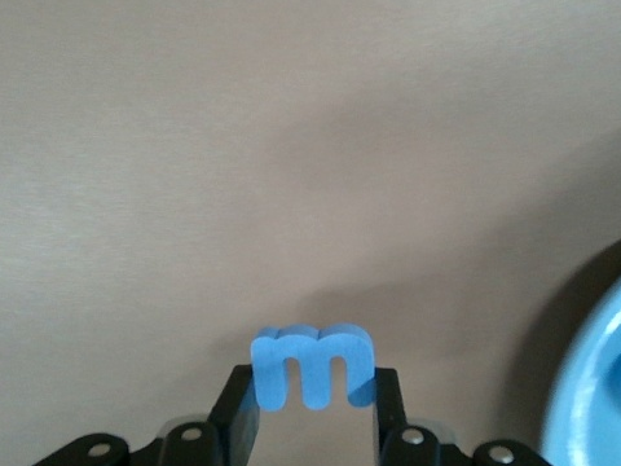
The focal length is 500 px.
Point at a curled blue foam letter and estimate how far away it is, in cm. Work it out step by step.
Location: (299, 343)
Endpoints: (312, 327), (314, 407)
Size in the image = sqrt((314 - 312)^2 + (407 - 327)^2) = 80 px
Physical size: about 2.4 cm
Distance = focal length * physical size / size in the image = 500 * 2.4 / 80 = 15.0 cm
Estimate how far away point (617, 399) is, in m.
0.199
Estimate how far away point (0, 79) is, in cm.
17.6
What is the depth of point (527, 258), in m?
0.195
